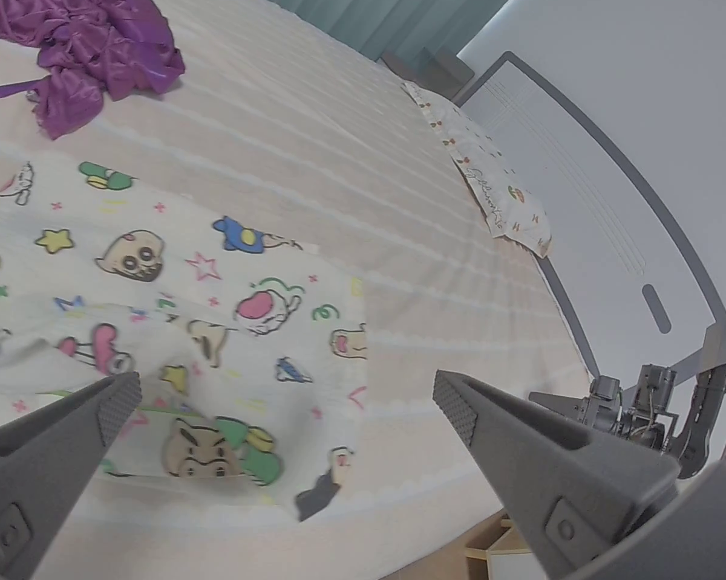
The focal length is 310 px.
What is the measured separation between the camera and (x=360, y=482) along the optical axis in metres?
0.248

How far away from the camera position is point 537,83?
114.3 centimetres

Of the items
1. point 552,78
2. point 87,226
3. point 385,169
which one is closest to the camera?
point 87,226

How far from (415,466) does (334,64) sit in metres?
0.938

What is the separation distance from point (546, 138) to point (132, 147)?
1.390 m

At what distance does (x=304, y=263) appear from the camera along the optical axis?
25.7cm

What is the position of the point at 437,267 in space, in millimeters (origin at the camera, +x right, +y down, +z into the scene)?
(119, -33, 512)

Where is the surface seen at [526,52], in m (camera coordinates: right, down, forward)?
(0.845, -1.046, 1.179)

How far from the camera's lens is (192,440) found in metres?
0.161

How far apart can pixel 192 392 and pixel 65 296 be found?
94 mm

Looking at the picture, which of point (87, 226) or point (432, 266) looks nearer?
point (87, 226)

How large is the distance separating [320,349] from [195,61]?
45.3 centimetres

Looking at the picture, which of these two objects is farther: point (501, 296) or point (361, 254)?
point (501, 296)

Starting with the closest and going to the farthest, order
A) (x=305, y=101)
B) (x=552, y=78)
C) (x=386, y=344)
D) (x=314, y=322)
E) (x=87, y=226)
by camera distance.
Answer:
(x=87, y=226) → (x=314, y=322) → (x=386, y=344) → (x=305, y=101) → (x=552, y=78)

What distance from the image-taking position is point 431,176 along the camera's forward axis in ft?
2.371

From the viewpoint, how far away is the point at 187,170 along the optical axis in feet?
0.857

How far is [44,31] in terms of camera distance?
0.150 meters

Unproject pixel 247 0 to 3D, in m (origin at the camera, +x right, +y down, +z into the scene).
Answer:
(-0.310, -0.884, 0.654)

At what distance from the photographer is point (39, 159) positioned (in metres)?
0.137

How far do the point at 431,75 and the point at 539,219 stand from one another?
1.094 metres

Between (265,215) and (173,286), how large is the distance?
0.145m

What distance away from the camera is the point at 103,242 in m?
0.156

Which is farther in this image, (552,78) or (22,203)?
(552,78)
